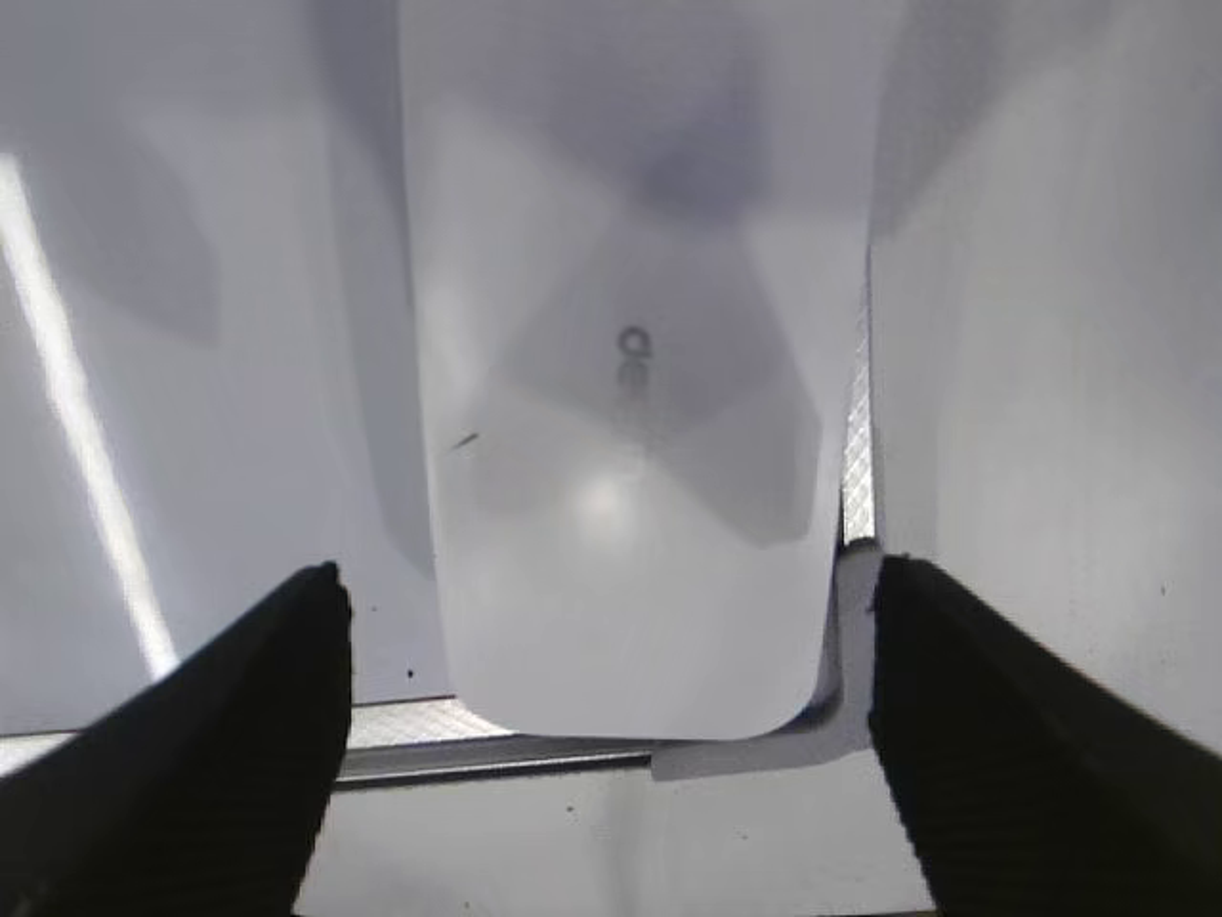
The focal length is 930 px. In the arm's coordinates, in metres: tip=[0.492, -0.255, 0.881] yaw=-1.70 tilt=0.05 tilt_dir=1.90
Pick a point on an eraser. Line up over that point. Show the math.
Eraser: pixel (631, 423)
Where the gripper would land: (609, 527)
Gap right in the picture ~ 0.004 m
Gap up in the picture ~ 0.018 m
Picture right, in the arm's axes = (cos(yaw), sin(yaw)) = (cos(-1.70), sin(-1.70)) = (-0.129, -0.992)
Picture up, in the arm's axes = (-sin(yaw), cos(yaw)) = (0.992, -0.129)
Move = gap right * picture right + gap up * picture up = 0.004 * (-0.129, -0.992) + 0.018 * (0.992, -0.129) = (0.017, -0.006) m
New position = tip + move = (0.492, -0.255) + (0.017, -0.006) = (0.509, -0.261) m
Distance to move = sqrt(0.017**2 + (-0.006)**2) = 0.018 m
Lined up to begin with (within 0.02 m)? 0.018 < 0.02, so yes
